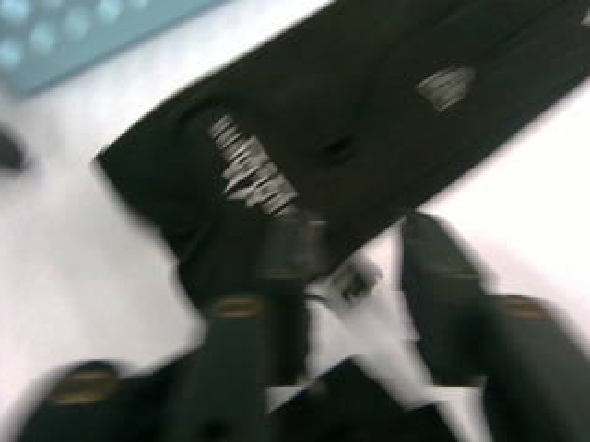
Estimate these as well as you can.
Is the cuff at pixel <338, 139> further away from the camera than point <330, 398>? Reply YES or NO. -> YES.
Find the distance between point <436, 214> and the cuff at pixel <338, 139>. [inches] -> 1.8 inches.
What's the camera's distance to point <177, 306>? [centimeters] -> 14.2 centimeters.
